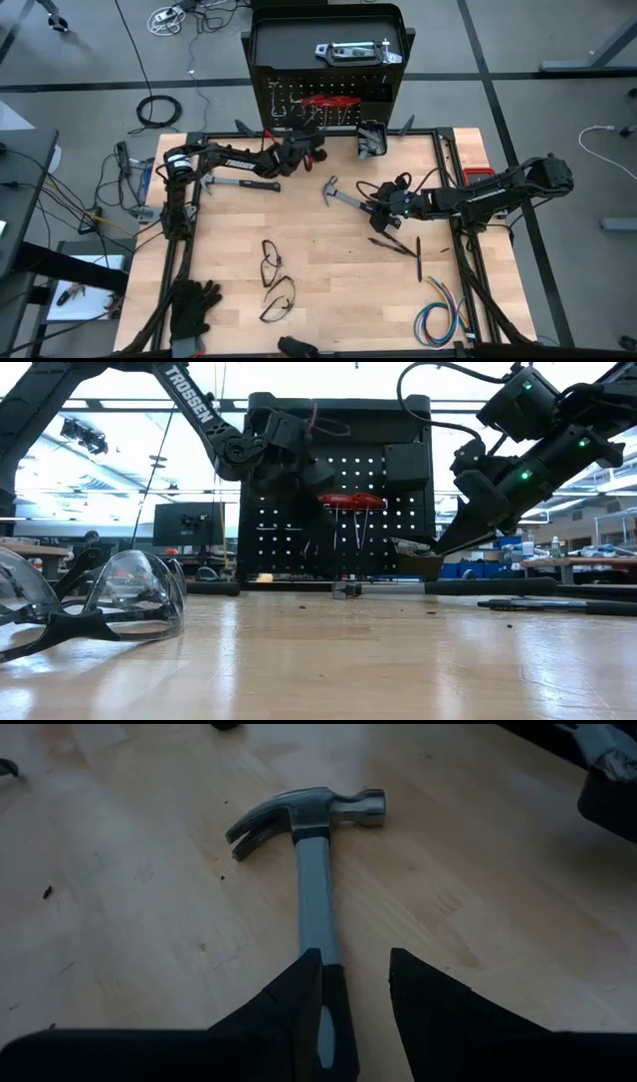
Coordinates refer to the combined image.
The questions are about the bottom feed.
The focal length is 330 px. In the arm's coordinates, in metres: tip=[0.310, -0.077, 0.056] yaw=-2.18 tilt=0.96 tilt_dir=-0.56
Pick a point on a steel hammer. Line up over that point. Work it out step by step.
Steel hammer: at (314, 873)
Going straight down, the gripper lands at: (352, 1004)
Error right in the picture: about -0.019 m
Error up in the picture: about 0.077 m
Picture right, in the arm's axes = (cos(yaw), sin(yaw)) = (cos(-2.18), sin(-2.18)) = (-0.572, -0.820)
Picture up, in the arm's axes = (-sin(yaw), cos(yaw)) = (0.820, -0.572)
Move = error right * picture right + error up * picture up = -0.019 * (-0.572, -0.820) + 0.077 * (0.820, -0.572) = (0.074, -0.028) m
Goal = tip + move = (0.310, -0.077) + (0.074, -0.028) = (0.384, -0.105) m
Length of the move = sqrt(0.074^2 + (-0.028)^2) = 0.079 m
Lined up already (within 0.02 m)? 0.079 >= 0.02, so no
